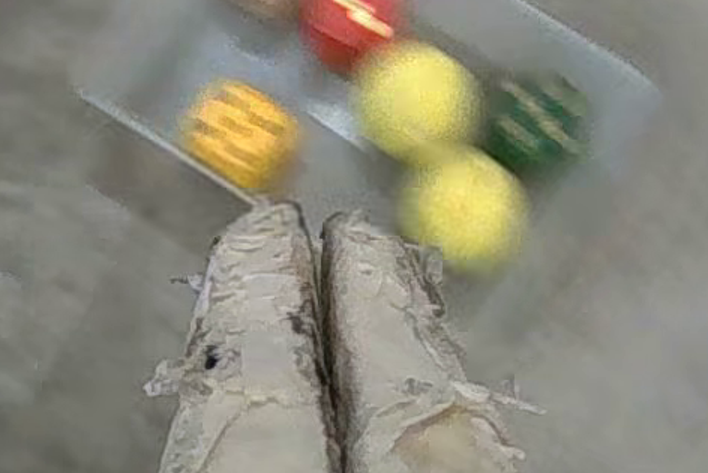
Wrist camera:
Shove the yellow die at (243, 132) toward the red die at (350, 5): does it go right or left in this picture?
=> right
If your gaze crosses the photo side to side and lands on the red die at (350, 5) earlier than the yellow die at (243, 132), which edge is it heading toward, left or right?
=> left
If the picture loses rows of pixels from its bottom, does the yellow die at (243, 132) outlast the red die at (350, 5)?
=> no
